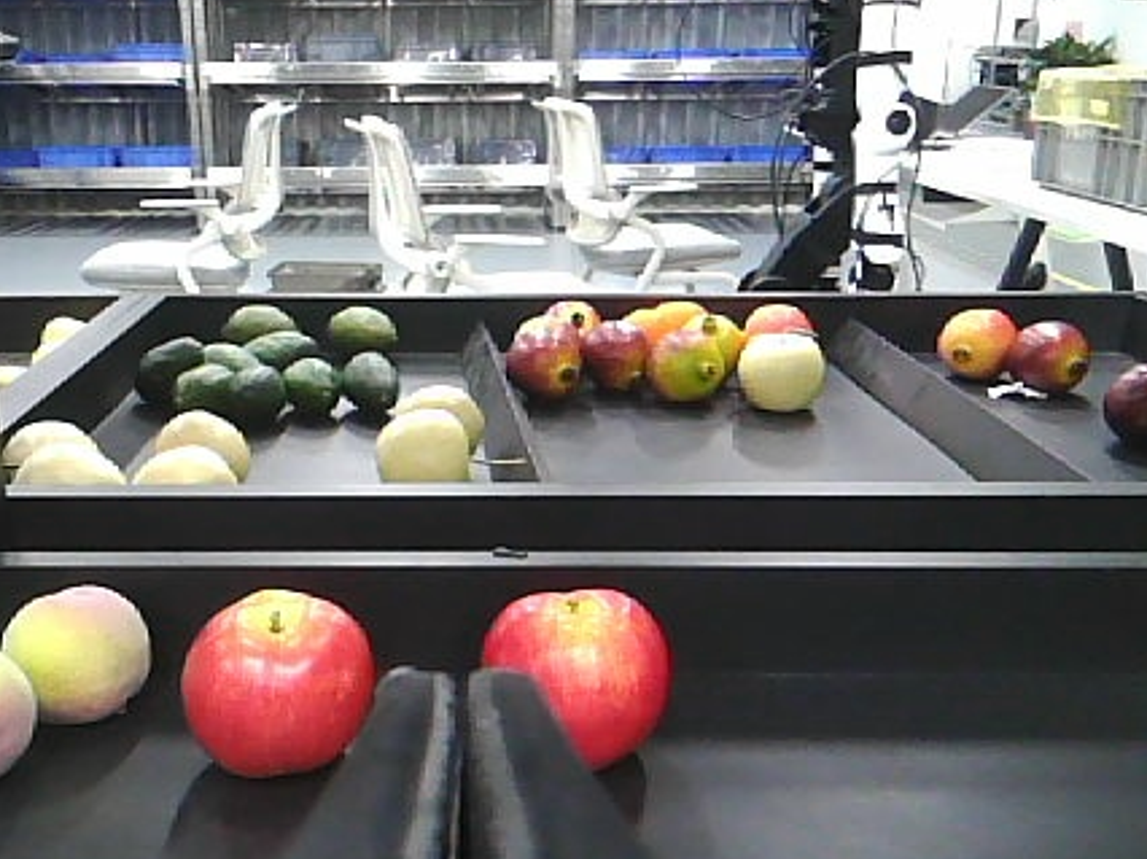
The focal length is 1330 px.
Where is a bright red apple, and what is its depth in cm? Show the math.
Location: (1051, 351)
Edge pixels: (1034, 388), (1066, 323)
Span in the image = sqrt((1066 - 1034)^2 + (388 - 323)^2) = 72 px
Real span ≈ 7.2 cm
Depth = focal length * real span / span in the image = 1330 * 7.2 / 72 = 133.0 cm
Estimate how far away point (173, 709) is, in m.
0.767
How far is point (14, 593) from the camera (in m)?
0.800
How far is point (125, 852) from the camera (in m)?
0.635
